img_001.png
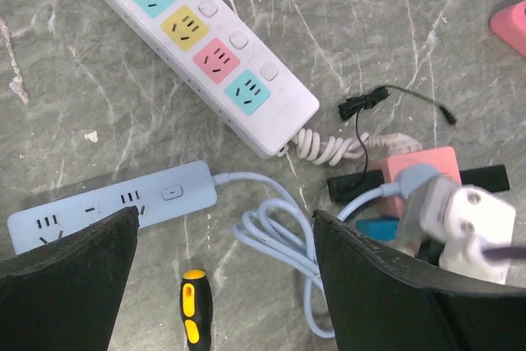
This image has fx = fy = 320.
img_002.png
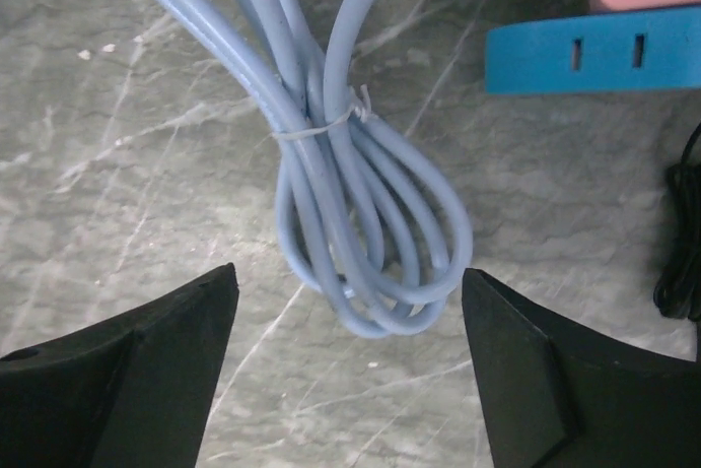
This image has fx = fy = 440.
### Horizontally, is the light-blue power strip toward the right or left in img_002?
right

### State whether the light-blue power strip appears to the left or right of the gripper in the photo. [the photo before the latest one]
left

